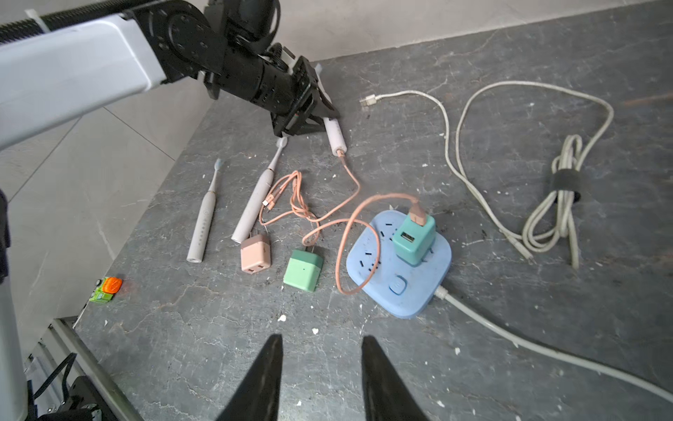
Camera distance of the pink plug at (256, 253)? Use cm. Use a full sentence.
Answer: From where the picture was taken, the pink plug at (256, 253) is about 34.7 centimetres away.
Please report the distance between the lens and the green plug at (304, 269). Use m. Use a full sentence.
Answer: The green plug at (304, 269) lies at roughly 0.306 metres from the camera.
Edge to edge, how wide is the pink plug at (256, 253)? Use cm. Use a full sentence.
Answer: The real width of the pink plug at (256, 253) is roughly 4.4 centimetres.
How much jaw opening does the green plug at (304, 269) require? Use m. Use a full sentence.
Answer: A gripper closing on the green plug at (304, 269) needs an opening of about 0.045 metres.
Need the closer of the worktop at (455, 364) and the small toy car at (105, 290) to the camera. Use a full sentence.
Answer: Between the worktop at (455, 364) and the small toy car at (105, 290), the one more in the foreground is the worktop.
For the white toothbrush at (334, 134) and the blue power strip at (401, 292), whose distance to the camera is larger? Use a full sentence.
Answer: Between the white toothbrush at (334, 134) and the blue power strip at (401, 292), the more distant from the lens is the white toothbrush.
